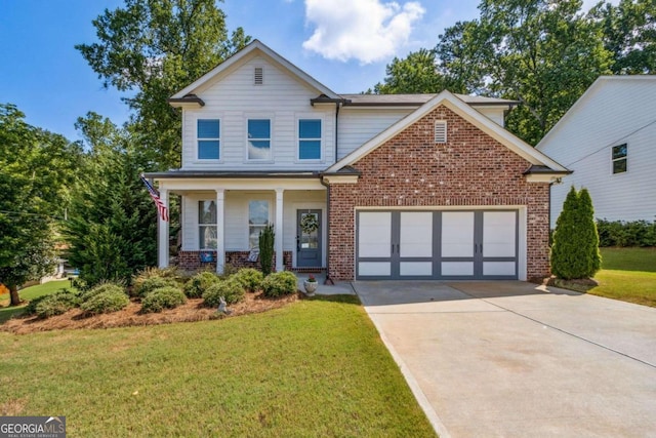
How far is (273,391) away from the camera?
3375mm

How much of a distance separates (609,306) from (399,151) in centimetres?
637

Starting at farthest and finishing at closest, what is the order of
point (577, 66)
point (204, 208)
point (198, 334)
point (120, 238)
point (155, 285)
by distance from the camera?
point (577, 66) → point (204, 208) → point (120, 238) → point (155, 285) → point (198, 334)

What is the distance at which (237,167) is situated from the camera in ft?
37.2

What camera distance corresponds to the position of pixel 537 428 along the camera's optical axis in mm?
2766

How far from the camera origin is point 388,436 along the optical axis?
2648mm

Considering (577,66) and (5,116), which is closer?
(5,116)

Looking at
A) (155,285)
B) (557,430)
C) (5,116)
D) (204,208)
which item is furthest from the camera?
(5,116)

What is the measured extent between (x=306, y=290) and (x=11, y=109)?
2038 cm

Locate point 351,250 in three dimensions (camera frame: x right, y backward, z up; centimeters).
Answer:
(73, -938, -100)

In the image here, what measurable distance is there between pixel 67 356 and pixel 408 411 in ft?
16.9

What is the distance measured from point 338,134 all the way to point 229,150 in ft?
14.1

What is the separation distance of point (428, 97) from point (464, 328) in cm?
1073

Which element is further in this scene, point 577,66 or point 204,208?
point 577,66

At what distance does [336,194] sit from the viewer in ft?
30.5

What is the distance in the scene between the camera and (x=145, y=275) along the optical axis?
8477 millimetres

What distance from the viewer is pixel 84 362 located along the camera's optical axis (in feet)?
14.3

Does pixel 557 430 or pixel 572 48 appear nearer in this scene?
pixel 557 430

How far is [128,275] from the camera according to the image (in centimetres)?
920

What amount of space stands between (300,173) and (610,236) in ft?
53.0

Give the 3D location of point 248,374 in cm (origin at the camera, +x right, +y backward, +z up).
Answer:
(-101, -377, -197)

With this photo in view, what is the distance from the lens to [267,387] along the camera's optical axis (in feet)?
11.4

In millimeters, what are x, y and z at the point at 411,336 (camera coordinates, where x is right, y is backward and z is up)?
(1405, -5008, -1982)
